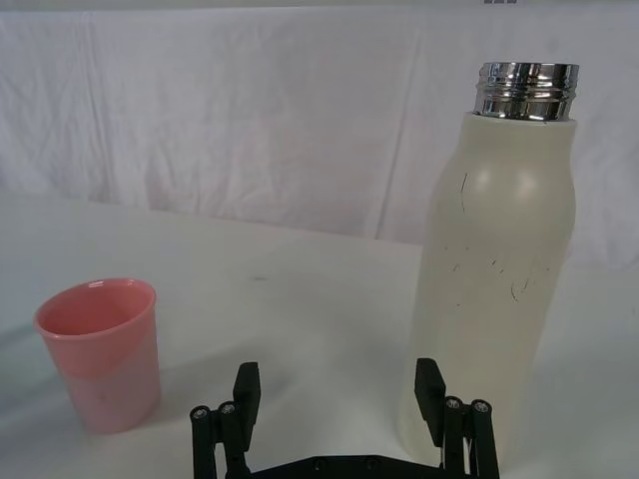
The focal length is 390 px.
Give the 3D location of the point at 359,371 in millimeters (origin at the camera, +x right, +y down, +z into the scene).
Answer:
(29, 101, 316)

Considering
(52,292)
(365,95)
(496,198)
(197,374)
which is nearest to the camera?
(496,198)

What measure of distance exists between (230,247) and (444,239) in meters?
0.39

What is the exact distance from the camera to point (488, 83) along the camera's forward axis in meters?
0.17

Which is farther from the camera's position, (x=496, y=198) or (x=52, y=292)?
(x=52, y=292)

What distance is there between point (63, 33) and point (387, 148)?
57.9 centimetres

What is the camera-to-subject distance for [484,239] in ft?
0.57

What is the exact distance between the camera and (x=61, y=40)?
2.167 feet

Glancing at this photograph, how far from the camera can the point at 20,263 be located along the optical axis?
47.3cm

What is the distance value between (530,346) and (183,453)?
21.2 centimetres

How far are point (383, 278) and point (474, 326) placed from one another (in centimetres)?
27.2

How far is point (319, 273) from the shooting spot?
1.532ft

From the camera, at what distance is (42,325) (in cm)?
22.7

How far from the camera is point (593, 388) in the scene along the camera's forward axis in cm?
30.2

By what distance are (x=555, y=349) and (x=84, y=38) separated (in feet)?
2.64

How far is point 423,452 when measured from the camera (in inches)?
9.17

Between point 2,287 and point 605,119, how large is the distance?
73.1 centimetres

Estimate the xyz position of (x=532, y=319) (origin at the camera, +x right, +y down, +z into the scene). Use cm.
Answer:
(10.0, 3.6, 18.7)

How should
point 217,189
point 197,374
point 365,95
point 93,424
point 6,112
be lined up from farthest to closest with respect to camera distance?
point 6,112
point 217,189
point 365,95
point 197,374
point 93,424

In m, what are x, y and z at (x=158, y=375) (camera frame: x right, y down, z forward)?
(-0.117, 0.092, 0.276)

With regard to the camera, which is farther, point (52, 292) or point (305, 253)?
point (305, 253)

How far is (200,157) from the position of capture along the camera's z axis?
0.67 m

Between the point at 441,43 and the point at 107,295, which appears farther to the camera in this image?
the point at 441,43
